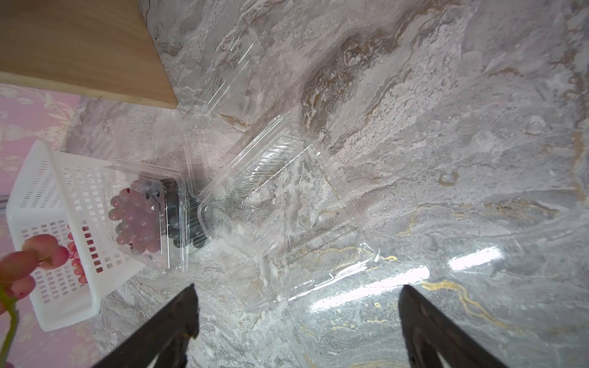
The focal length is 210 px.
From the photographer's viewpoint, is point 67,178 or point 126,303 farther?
point 126,303

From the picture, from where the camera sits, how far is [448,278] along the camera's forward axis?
0.187 metres

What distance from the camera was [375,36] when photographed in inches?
7.46

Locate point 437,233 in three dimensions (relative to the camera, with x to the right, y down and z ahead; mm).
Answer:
(129, 44, 187)

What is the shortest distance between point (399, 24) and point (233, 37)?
0.625 ft

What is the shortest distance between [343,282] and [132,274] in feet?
1.188

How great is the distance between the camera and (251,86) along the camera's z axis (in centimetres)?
25.7

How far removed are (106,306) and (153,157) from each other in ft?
1.484

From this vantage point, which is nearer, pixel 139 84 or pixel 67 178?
pixel 139 84

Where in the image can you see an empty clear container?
(287, 216)

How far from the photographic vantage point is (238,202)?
0.290 metres

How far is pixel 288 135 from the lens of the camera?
0.794ft

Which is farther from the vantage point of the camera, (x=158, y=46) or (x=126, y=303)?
(x=126, y=303)

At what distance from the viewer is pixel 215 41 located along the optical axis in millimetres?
273

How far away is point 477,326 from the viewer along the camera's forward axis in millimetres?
182

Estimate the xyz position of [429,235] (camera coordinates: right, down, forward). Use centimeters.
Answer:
(12.4, 4.7, 19.0)

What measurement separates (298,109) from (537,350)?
0.937 ft

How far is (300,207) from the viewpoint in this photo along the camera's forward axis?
0.247 meters
